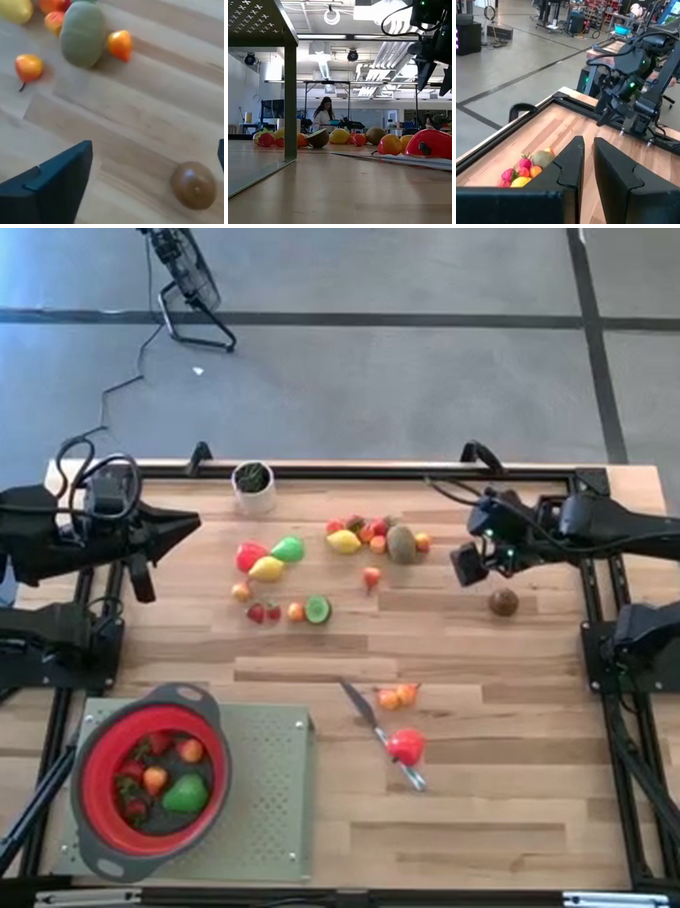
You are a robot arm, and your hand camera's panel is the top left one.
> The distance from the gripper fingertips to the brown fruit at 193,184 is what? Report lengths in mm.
117 millimetres
